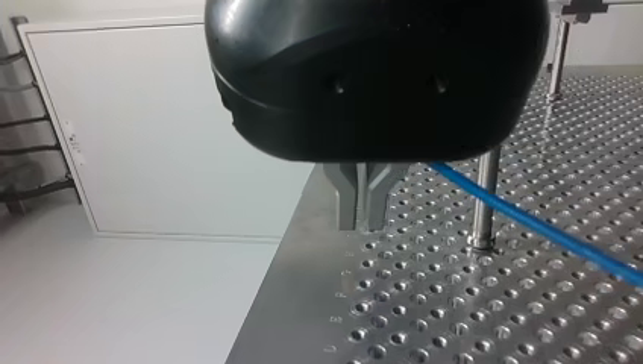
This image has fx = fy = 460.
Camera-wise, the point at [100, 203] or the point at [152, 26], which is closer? the point at [152, 26]
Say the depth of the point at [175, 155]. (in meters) about 1.40 metres
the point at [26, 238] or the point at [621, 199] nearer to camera the point at [621, 199]
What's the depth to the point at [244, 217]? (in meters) about 1.47 metres
